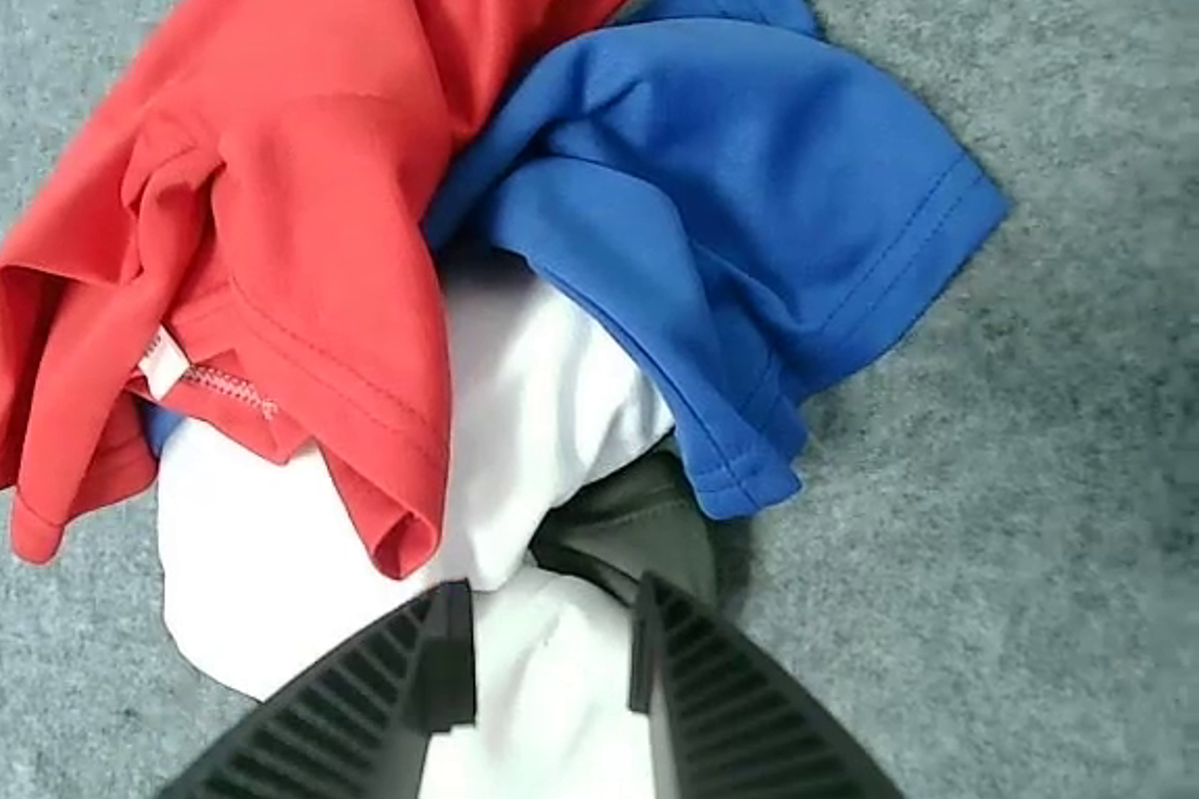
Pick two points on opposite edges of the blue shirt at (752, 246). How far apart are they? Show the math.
True size ≈ 11.5 cm
Endpoints: (551, 54), (872, 360)
Apparent size = √((872 - 551)² + (360 - 54)²) = 443 px
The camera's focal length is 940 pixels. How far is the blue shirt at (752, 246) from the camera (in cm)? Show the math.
Depth = focal length × true size / apparent size = 940 × 11.5 / 443 = 24.4 cm
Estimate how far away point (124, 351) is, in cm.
25.3
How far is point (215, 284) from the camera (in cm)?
24.3
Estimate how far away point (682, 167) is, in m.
0.247
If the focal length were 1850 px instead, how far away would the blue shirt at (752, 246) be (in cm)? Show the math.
Depth = focal length × true size / apparent size = 1850 × 11.5 / 443 = 48.0 cm
